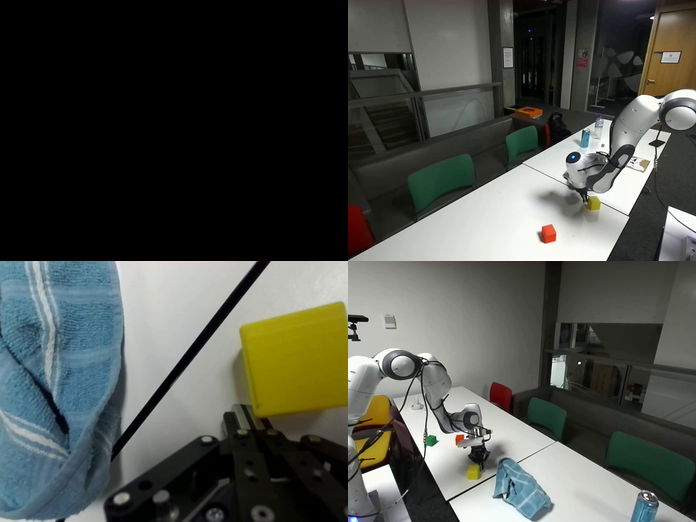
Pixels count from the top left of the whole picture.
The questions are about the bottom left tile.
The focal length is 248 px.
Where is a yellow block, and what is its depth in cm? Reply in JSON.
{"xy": [302, 363], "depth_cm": 12.2}
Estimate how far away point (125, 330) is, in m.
0.203
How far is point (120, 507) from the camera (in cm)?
8.2
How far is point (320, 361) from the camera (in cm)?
12.0
